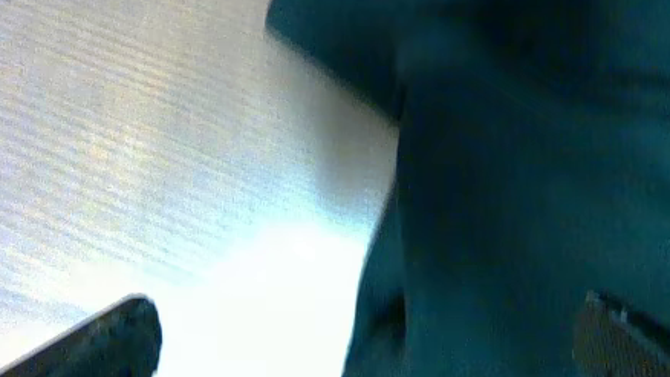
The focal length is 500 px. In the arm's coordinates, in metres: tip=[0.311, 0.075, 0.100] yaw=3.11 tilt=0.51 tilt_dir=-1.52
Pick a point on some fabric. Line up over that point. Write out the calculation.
Fabric: at (624, 150)
Where the gripper would land: (378, 242)
Gap right in the picture ≈ 0.099 m
Gap up in the picture ≈ 0.038 m
Picture right, in the arm's axes = (cos(yaw), sin(yaw)) = (cos(3.11), sin(3.11)) = (-1.000, 0.032)
Picture up, in the arm's axes = (-sin(yaw), cos(yaw)) = (-0.032, -1.000)
Move = gap right * picture right + gap up * picture up = 0.099 * (-1.000, 0.032) + 0.038 * (-0.032, -1.000) = (-0.100, -0.035) m
Goal = tip + move = (0.311, 0.075) + (-0.100, -0.035) = (0.211, 0.040) m
Distance to move = sqrt((-0.100)^2 + (-0.035)^2) = 0.106 m
Lined up before moving (within 0.02 m)? 0.106 >= 0.02, so no
